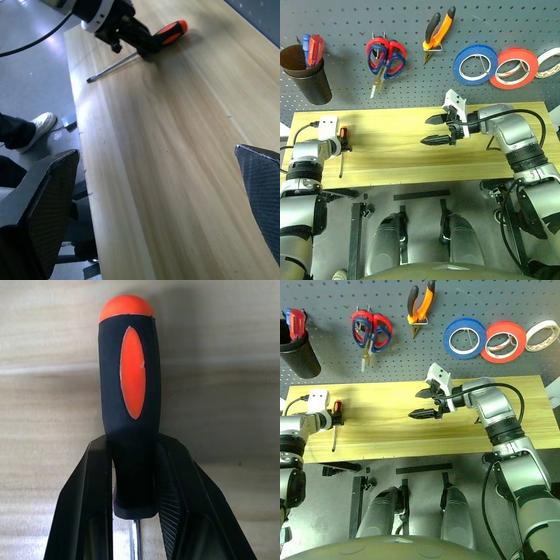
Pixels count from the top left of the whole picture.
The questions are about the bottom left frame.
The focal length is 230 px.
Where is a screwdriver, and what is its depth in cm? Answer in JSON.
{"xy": [129, 391], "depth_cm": 8.5}
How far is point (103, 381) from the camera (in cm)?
9.2
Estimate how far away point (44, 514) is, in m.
0.113
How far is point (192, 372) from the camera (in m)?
0.107
